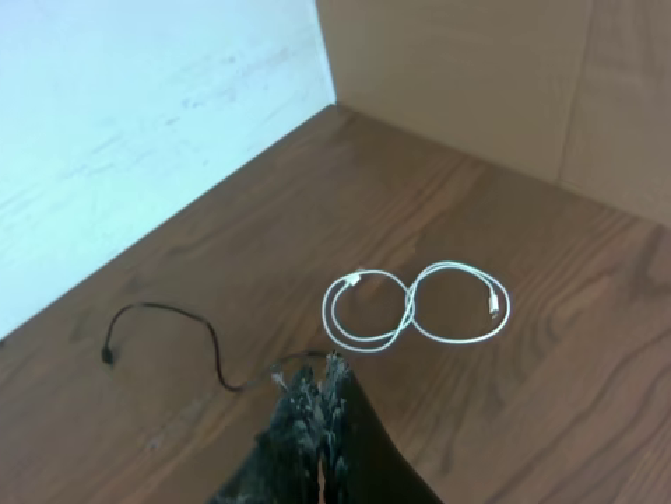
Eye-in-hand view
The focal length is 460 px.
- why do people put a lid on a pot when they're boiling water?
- it keeps the heat in so the water boils faster.
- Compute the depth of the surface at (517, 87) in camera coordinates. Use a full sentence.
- The z-distance from the camera to the surface at (517, 87) is 522 millimetres.
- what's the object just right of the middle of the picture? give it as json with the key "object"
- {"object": "white cable"}
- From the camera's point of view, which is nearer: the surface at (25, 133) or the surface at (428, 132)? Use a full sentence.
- The nearer to the camera, of the surface at (25, 133) and the surface at (428, 132), is the surface at (25, 133).
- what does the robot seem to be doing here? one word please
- grasping
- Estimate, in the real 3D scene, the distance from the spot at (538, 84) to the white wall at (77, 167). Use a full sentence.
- The spot at (538, 84) and the white wall at (77, 167) sit about 564 millimetres from each other.
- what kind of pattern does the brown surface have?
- dark, wavy wood grain
